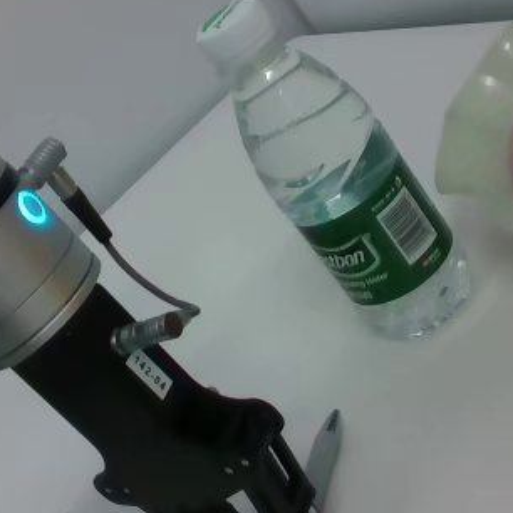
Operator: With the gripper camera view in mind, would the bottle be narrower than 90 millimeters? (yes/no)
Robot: yes
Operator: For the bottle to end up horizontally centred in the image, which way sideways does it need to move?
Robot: left
